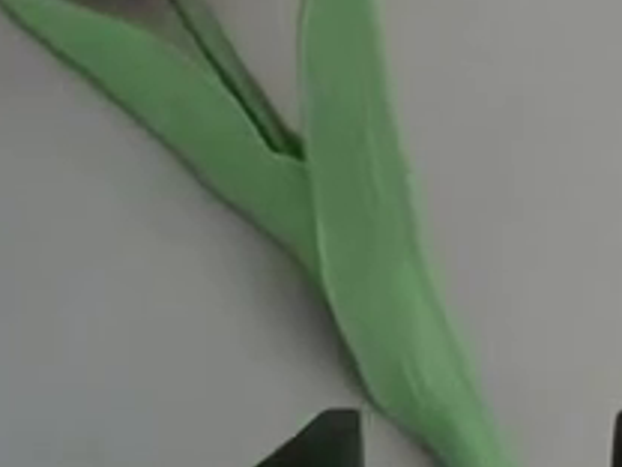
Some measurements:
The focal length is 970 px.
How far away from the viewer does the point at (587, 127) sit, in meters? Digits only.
0.20
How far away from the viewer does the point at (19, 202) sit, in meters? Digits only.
0.14
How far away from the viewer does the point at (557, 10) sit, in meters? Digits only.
0.21
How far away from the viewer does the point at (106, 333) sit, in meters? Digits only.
0.14
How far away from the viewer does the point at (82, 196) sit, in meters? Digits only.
0.14
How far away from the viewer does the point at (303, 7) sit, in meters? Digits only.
0.14
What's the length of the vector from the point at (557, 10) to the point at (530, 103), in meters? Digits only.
0.03
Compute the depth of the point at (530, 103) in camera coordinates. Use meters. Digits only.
0.19
